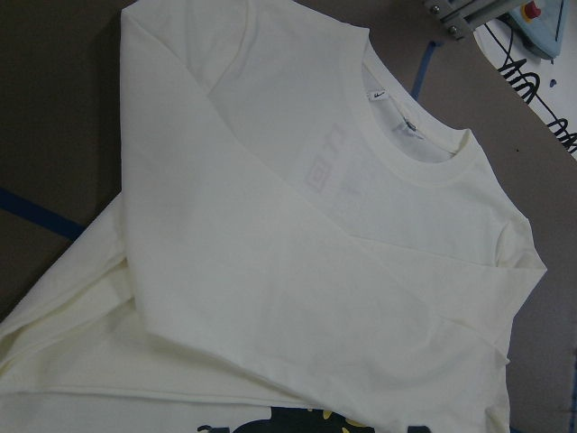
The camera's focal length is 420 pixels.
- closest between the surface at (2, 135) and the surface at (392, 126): surface at (2, 135)
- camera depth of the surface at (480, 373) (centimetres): 42.4
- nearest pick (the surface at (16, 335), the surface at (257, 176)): surface at (16, 335)
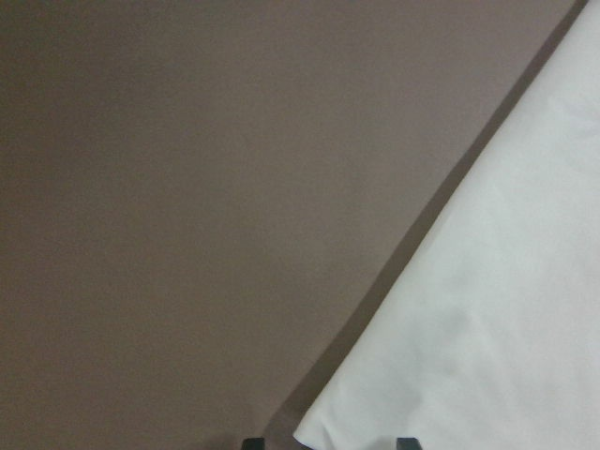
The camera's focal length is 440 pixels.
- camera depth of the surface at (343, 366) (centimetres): 16.8
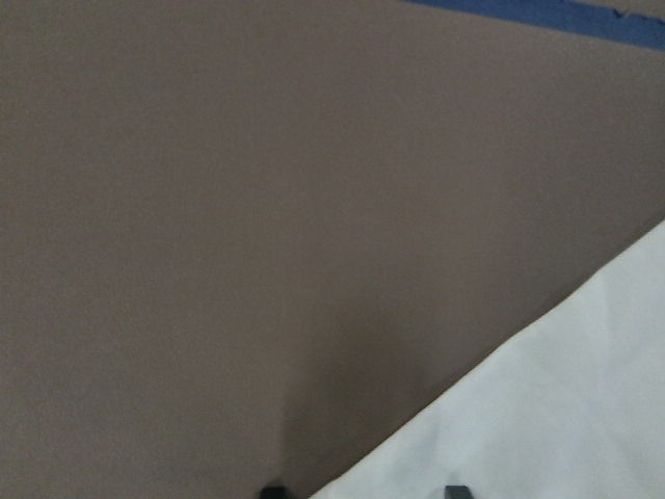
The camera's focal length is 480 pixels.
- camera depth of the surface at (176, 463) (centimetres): 14.5
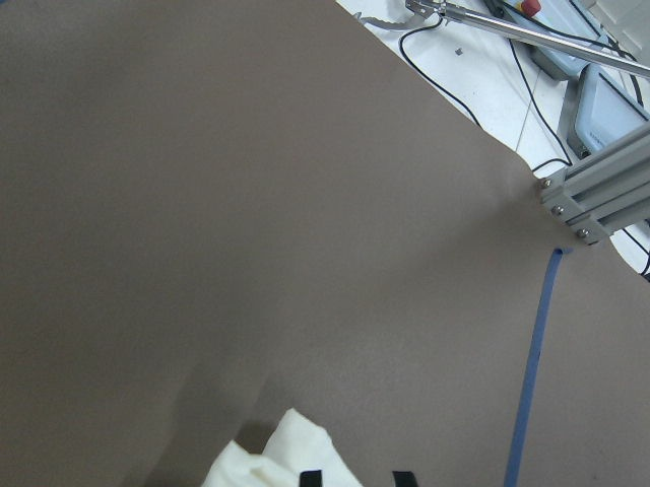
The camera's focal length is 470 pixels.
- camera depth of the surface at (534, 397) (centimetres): 32.4
